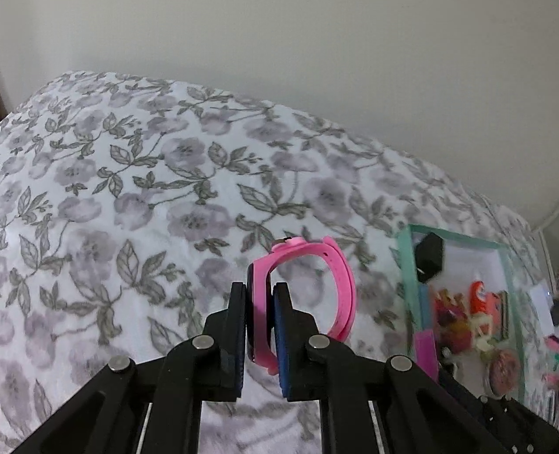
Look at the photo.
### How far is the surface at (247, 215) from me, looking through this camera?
around 31.5 cm

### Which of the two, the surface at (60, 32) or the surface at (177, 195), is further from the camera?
the surface at (60, 32)

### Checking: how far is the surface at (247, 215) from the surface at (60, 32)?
around 74.3 cm

